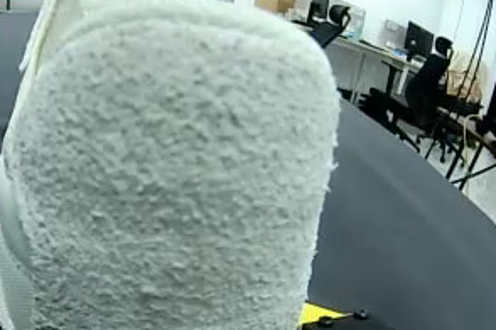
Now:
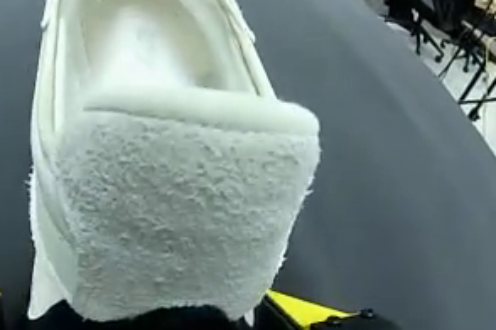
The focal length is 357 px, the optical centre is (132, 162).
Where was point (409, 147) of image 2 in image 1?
[403, 222]
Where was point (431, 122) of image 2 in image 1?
[421, 196]
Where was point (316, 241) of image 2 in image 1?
hidden
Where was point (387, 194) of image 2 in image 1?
[388, 268]
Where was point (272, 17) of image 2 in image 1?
hidden
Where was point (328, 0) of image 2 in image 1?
hidden
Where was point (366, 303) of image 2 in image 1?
out of view
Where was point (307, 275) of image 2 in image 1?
out of view
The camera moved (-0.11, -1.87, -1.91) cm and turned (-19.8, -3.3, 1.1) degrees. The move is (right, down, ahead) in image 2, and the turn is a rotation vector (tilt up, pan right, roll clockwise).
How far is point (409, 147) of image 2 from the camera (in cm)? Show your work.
Same point in image 1: (403, 222)
Lens distortion: too large to triangulate
Depth by eye ≈ 22.1 cm
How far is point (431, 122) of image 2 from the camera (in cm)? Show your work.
Same point in image 1: (421, 196)
Lens distortion: too large to triangulate
Depth by eye ≈ 24.7 cm
